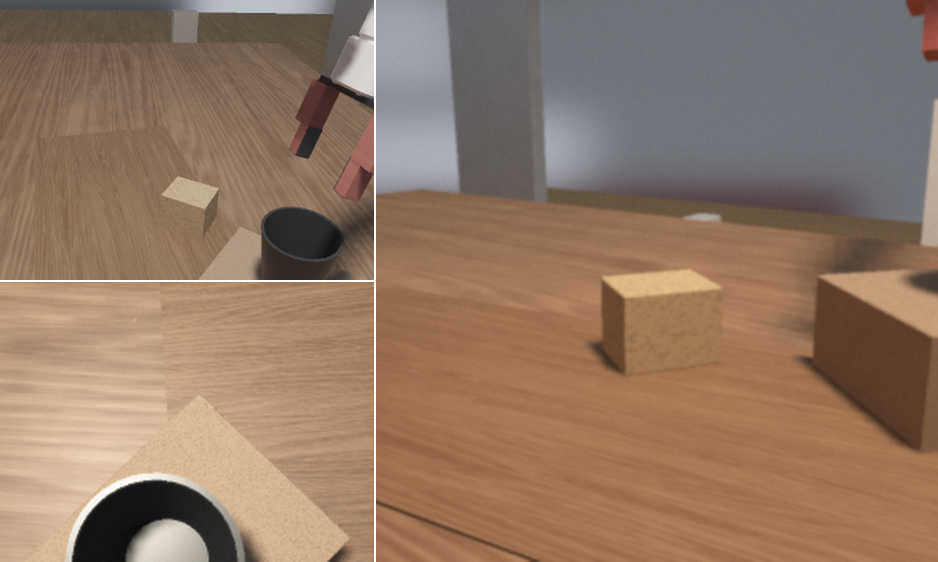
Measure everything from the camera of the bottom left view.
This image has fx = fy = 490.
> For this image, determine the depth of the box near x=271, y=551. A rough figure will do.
11 in.
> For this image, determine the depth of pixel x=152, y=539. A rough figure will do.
11 in.
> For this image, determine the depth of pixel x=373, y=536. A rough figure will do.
14 in.
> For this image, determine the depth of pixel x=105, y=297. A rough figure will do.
16 in.
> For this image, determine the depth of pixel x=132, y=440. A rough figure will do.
15 in.
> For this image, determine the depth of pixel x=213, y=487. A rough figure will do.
12 in.
